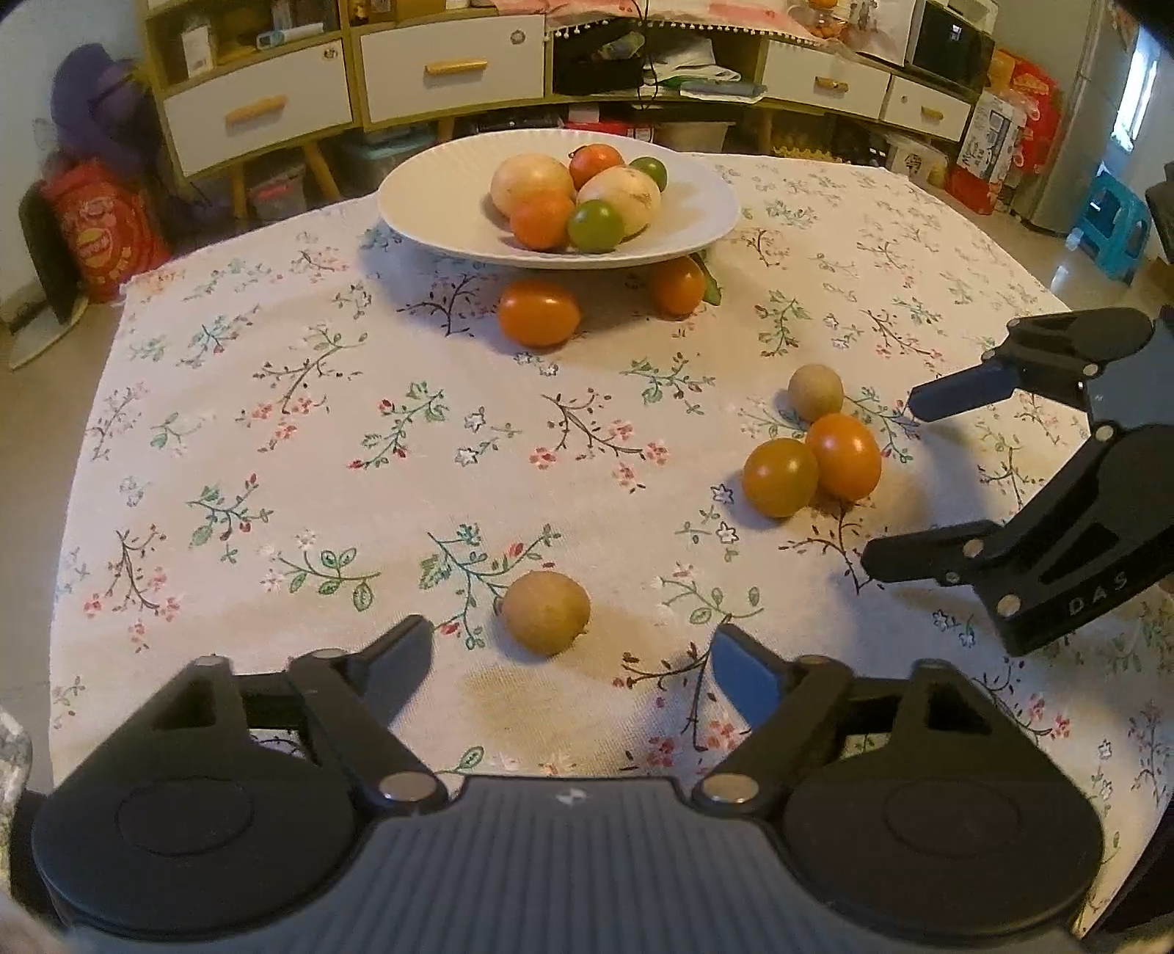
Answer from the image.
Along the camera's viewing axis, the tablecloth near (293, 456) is 205 mm out.
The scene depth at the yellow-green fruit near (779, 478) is 187 mm.
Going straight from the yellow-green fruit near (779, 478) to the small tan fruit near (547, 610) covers 97 mm.
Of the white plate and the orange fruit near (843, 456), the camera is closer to the orange fruit.
